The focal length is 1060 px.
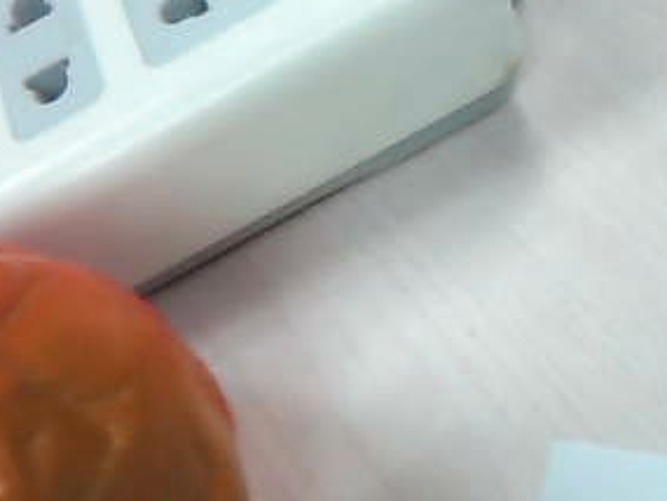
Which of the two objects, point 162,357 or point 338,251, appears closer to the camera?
point 162,357

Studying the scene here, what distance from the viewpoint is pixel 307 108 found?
161mm

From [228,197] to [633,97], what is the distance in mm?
67

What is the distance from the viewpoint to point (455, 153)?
0.179 metres

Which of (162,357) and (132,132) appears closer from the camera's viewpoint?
(162,357)

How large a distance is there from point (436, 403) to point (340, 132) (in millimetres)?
45

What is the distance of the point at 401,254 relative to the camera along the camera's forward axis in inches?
6.88

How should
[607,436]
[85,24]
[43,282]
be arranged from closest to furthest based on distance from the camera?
[43,282] → [607,436] → [85,24]

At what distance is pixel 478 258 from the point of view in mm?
169

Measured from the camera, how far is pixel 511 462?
0.152 meters

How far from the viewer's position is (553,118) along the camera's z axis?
175 millimetres

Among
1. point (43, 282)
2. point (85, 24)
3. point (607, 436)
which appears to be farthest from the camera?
point (85, 24)

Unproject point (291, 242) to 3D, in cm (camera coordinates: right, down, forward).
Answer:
(-0.7, -0.1, 18.4)

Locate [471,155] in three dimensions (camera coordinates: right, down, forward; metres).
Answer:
(0.023, -0.016, 0.178)

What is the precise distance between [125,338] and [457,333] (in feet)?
0.194

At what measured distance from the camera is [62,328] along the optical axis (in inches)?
4.65

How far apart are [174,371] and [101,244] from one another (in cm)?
5.0

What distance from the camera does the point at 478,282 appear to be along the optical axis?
0.167 metres

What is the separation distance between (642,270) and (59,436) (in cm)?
8.8

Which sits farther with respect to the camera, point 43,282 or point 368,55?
point 368,55

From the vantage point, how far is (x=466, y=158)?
17.8cm

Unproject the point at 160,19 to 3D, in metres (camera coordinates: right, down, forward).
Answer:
(-0.025, -0.034, 0.167)
